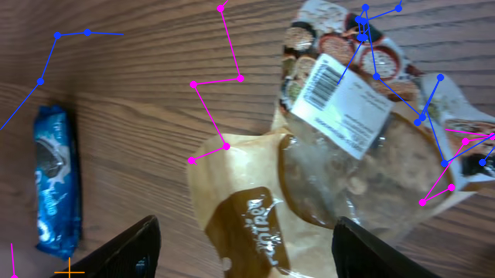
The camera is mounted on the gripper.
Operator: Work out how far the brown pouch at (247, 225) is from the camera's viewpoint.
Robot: Its depth is about 17.8 cm.
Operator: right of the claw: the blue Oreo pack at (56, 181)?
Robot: nope
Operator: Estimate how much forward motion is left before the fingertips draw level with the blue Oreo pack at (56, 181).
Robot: 17.2 cm forward.
